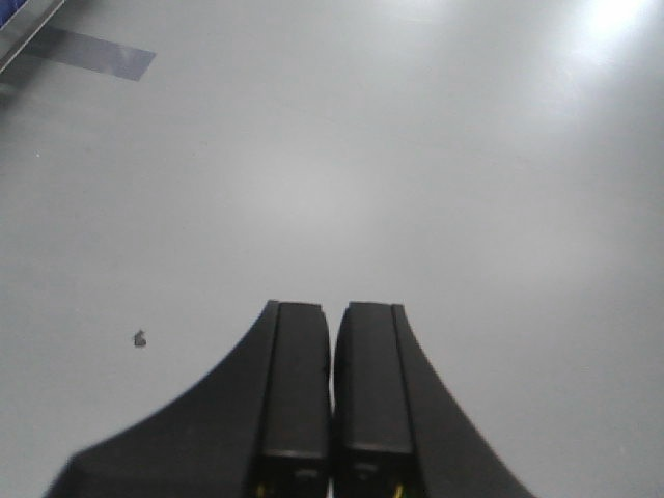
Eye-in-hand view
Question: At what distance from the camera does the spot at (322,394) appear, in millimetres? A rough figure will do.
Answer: 83 mm from the camera.

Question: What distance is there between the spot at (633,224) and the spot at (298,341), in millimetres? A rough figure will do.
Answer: I'd say 1521 mm.

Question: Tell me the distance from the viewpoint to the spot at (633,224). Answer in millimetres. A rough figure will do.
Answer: The spot at (633,224) sits about 1367 mm away.

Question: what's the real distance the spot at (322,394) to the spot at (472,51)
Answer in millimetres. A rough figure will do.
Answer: Somewhere around 1870 mm.

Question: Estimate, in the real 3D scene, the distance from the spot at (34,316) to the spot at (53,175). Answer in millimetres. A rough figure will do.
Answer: 284 mm or so.

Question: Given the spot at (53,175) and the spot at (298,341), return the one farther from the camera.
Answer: Farther: the spot at (53,175)

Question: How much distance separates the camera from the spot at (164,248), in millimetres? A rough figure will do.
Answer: Close to 1128 mm.

